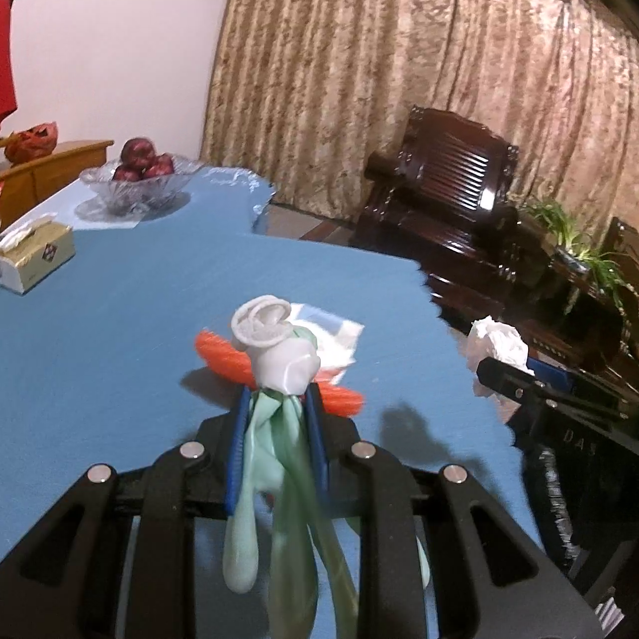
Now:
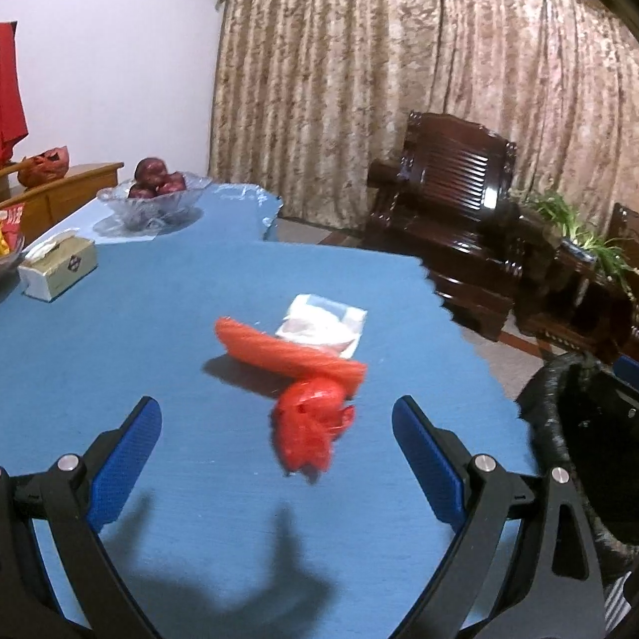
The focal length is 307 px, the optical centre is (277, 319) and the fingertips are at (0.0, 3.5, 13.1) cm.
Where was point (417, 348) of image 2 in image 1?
[414, 366]
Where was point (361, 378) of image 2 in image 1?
[357, 411]
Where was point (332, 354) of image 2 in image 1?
[325, 379]
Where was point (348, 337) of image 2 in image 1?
[344, 360]
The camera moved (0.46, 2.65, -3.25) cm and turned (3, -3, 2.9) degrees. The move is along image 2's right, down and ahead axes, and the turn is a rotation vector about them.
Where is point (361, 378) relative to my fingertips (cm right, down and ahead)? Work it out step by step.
Same point in image 1: (357, 411)
Lens distortion: small
Without the rotation = (357, 411) rotated by (-3, 3, -2.9) degrees = (381, 426)
Parallax in y = 426 - 378 = 48 px
Pixels from centre = 426 - 319 = 107 px
Depth = (focal length · move down - pixels from centre · move ahead) / parallax = (307 · 2.65 - 107 · (-3.25)) / 48 = (813.55 - (-347.75)) / 48 = 1161.3 / 48 = 24.2 cm
Right of the camera ≈ 6.9 cm
Down from the camera ≈ 4.8 cm
Offset = (right, down, depth) - fingertips = (6.9, 4.8, 24.2) - (0.0, 3.5, 13.1) = (6.9, 1.3, 11.1) cm
If I closed now, would that point be between the fingertips? no
